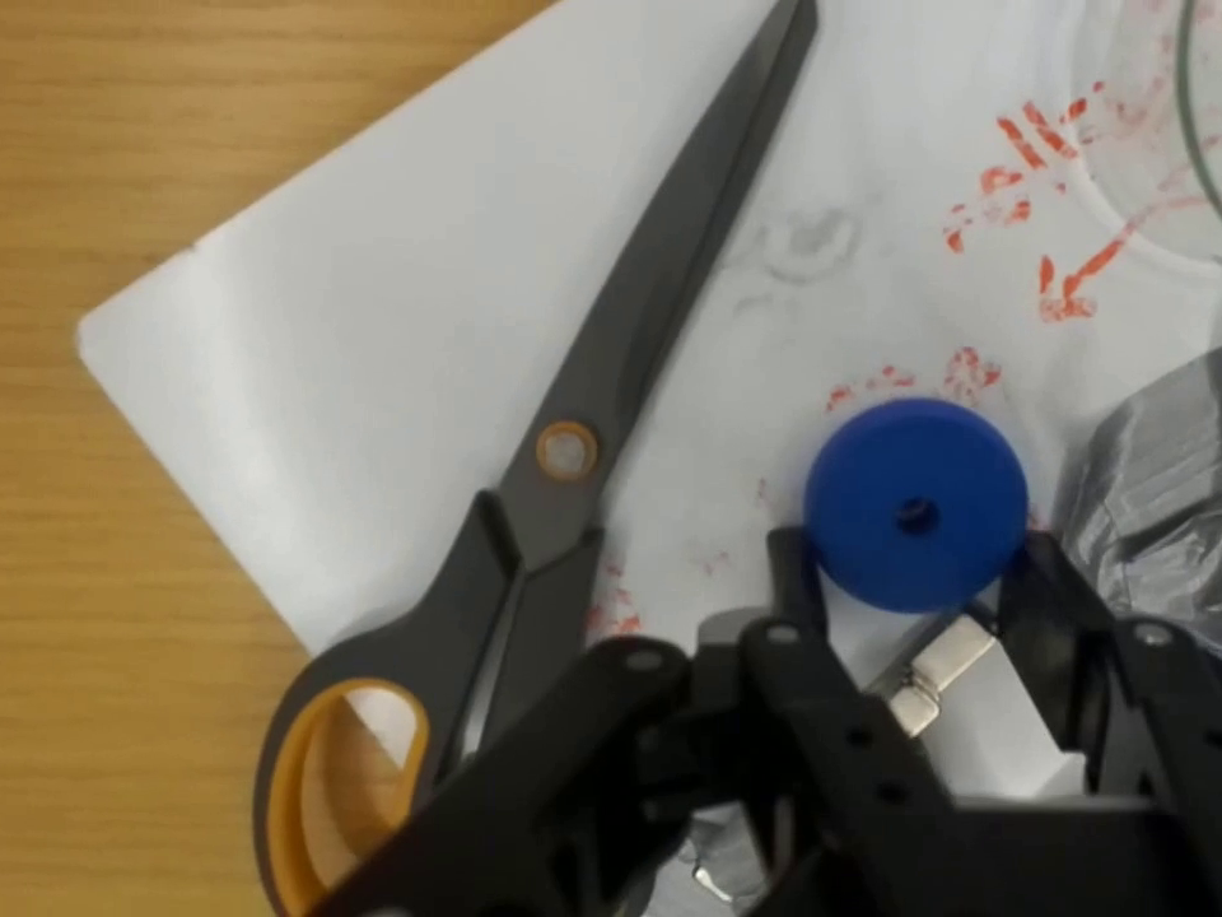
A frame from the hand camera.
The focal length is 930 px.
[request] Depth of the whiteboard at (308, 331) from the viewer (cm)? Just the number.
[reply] 16.0
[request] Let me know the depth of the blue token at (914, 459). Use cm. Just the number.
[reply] 15.3
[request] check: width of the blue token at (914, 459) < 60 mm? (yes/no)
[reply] Yes
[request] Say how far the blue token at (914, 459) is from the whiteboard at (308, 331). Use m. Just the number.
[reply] 0.105
